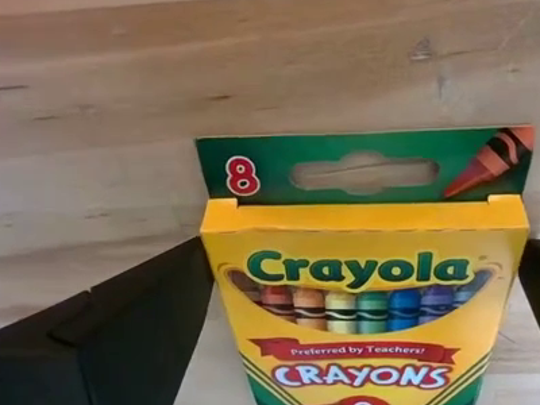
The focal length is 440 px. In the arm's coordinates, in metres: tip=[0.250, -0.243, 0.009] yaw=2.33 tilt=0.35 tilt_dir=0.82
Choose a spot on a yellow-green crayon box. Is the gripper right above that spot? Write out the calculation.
Yellow-green crayon box: pixel (365, 296)
Where the gripper would land: (369, 255)
Gap right in the picture ≈ -0.001 m
Gap up in the picture ≈ -0.001 m
Picture right, in the arm's axes = (cos(yaw), sin(yaw)) = (cos(2.33), sin(2.33)) = (-0.688, 0.725)
Picture up, in the arm's axes = (-sin(yaw), cos(yaw)) = (-0.725, -0.688)
Move = gap right · picture right + gap up · picture up = -0.001 · (-0.688, 0.725) + (-0.001) · (-0.725, -0.688) = (0.001, 0.000) m
New position = tip + move = (0.250, -0.243) + (0.001, 0.000) = (0.251, -0.243) m
Distance to move = √(0.001² + 0.000²) = 0.001 m
Lined up (within 0.02 m)? 0.001 < 0.02, so yes
